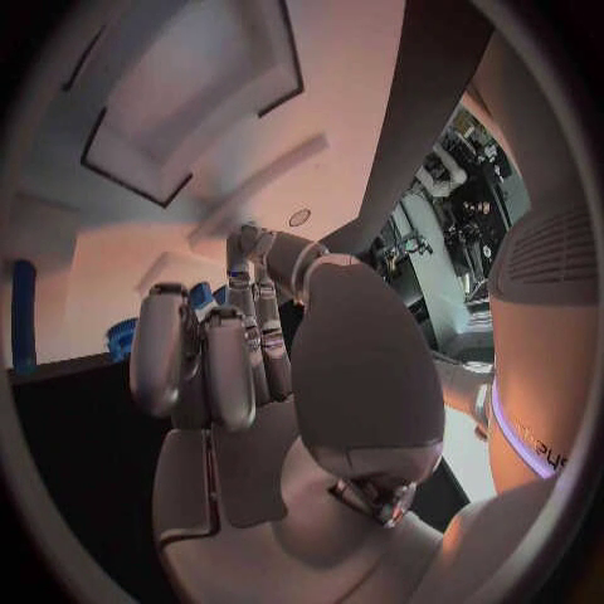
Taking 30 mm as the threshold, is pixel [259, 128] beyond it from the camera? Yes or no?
yes
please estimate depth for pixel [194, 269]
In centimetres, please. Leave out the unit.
13.3
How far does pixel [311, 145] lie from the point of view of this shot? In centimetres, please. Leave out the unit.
8.6
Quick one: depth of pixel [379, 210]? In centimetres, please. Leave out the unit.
26.2
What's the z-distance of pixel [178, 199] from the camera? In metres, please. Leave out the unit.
0.071
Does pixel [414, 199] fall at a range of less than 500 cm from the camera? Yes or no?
yes
